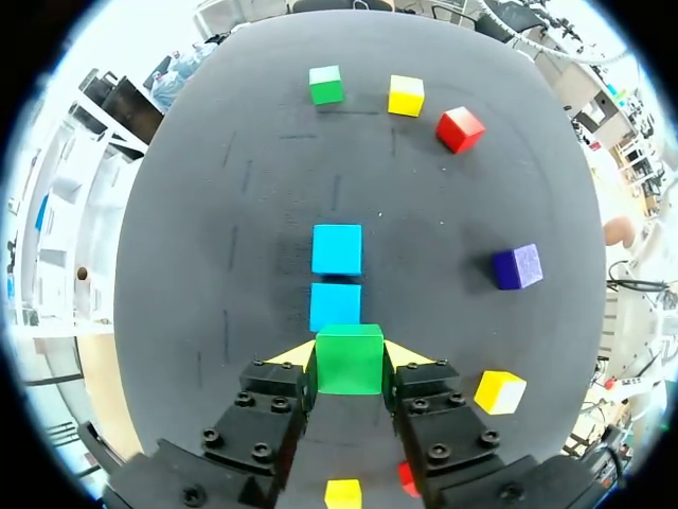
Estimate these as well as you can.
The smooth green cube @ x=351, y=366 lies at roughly 0.10 m from the camera.
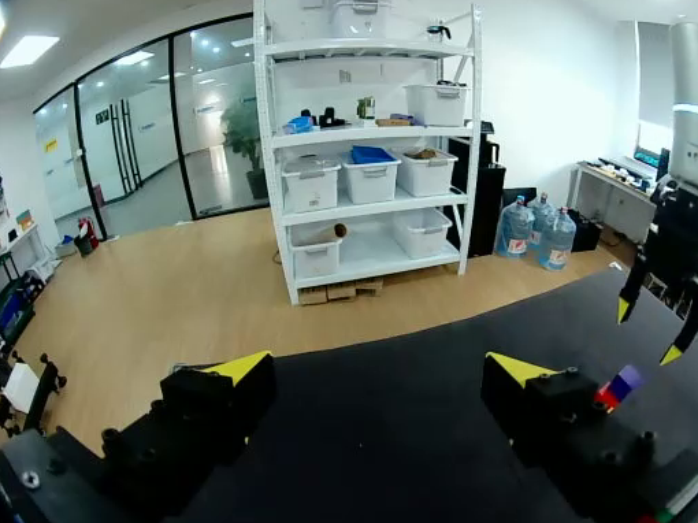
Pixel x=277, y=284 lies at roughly 1.87 m from the camera.
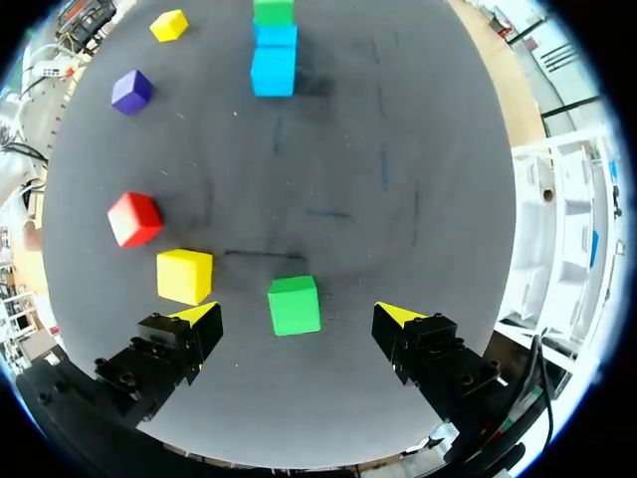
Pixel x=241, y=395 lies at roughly 0.15 m from the camera.
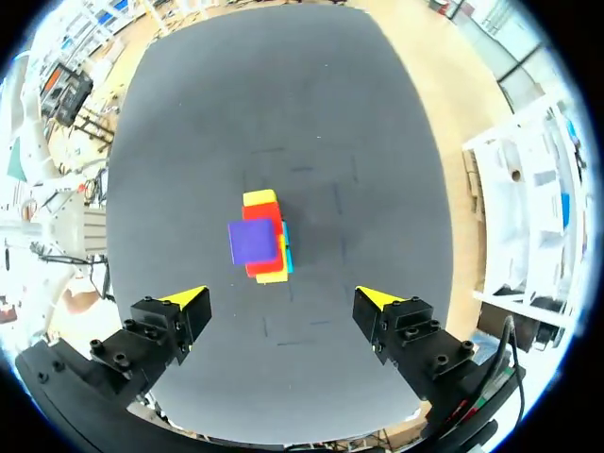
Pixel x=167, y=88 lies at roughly 0.31 m from the camera.
